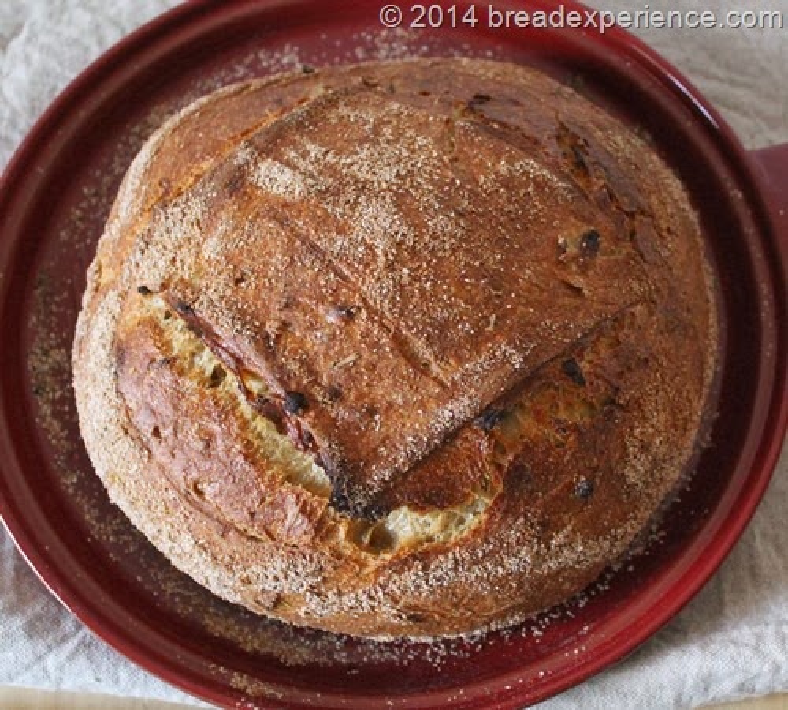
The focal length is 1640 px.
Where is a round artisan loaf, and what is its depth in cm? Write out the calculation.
Position in the image: (396, 343)
Opposite edges: (74, 371), (713, 319)
Apparent span = √((713 − 74)² + (371 − 319)²) = 641 px
Physical span ≈ 22.5 cm
Depth = focal length × physical span ÷ apparent span = 1640 × 22.5 ÷ 641 = 57.6 cm
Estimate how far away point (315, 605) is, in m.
0.588
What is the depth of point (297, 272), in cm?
56.8
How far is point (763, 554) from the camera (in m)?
0.666
